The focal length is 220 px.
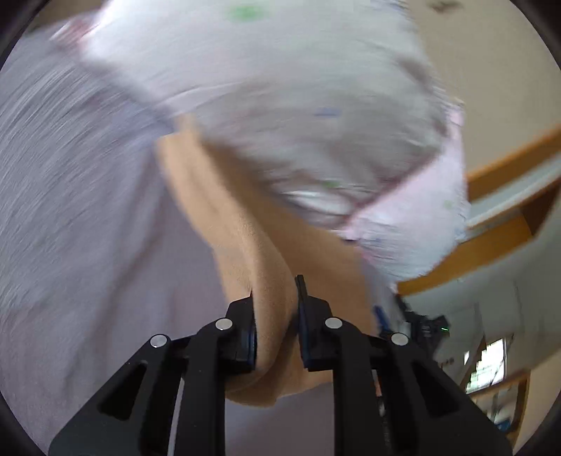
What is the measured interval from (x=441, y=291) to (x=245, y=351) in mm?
2282

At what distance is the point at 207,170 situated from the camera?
14.6 centimetres

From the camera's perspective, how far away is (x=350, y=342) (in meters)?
0.064

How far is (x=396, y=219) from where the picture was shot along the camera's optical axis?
377mm

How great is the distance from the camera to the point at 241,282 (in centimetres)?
13.7

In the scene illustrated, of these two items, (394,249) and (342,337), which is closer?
(342,337)

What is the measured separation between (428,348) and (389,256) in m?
0.227

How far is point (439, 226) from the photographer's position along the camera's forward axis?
1.206ft

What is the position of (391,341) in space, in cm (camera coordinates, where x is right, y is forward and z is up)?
(4.0, 6.3, -4.0)

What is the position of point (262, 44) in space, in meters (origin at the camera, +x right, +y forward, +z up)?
(-0.013, 0.121, 0.143)

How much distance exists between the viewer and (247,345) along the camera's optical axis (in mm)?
66

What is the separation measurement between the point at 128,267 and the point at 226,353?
0.083 metres

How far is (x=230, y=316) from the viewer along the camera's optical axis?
0.258ft

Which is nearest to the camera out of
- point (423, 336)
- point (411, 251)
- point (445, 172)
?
point (423, 336)

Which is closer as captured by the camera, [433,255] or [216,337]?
[216,337]

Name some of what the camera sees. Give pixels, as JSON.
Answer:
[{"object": "tan garment", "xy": [245, 228]}, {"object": "lilac bed sheet", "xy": [70, 210]}]

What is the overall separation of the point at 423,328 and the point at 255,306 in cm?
34.2

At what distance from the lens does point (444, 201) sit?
340 mm
